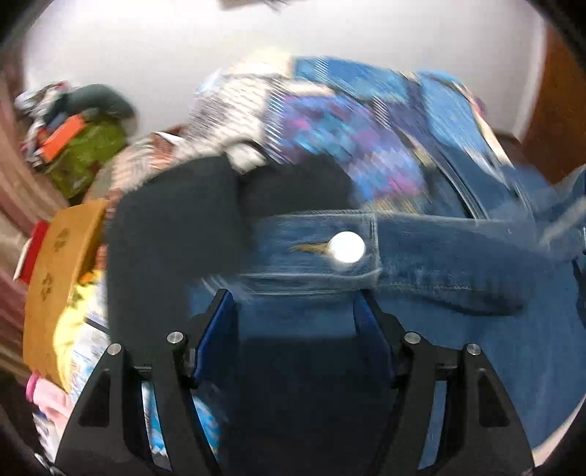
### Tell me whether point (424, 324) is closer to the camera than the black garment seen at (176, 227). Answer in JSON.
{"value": true}

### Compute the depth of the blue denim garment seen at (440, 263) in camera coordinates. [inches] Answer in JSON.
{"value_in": 5}

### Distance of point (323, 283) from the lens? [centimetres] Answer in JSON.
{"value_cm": 12}

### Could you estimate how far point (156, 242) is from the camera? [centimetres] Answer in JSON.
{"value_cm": 18}

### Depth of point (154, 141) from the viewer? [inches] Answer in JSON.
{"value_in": 23}

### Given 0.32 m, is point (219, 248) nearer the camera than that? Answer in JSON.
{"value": true}

